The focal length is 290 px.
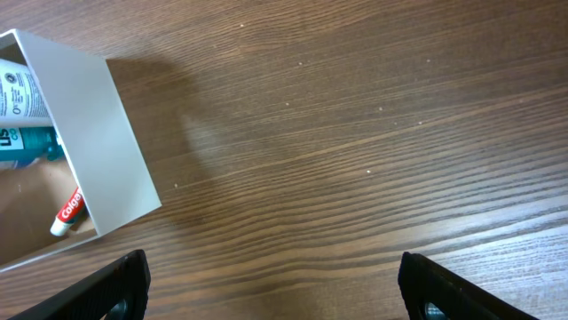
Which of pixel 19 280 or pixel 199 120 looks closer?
pixel 199 120

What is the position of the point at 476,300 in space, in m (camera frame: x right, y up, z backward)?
(0.043, -0.031, -0.063)

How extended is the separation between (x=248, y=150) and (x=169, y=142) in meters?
0.093

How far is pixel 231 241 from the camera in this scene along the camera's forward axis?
339 millimetres

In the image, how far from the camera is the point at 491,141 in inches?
11.68

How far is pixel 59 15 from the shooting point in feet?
1.101

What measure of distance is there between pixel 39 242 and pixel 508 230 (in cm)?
55.6

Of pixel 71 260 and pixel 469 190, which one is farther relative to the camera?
pixel 71 260

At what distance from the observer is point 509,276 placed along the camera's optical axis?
1.010ft

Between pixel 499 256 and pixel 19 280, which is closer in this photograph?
pixel 499 256

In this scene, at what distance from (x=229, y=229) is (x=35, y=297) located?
0.930 feet

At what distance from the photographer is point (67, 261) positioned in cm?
36.6

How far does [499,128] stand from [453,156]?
53 millimetres

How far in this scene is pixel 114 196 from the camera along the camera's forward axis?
27.2 cm

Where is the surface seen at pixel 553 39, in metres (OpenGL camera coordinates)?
(0.267, 0.117, -0.281)

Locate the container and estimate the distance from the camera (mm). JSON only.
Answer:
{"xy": [107, 143], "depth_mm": 290}

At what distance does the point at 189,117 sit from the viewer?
12.99 inches

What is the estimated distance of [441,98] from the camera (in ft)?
0.977
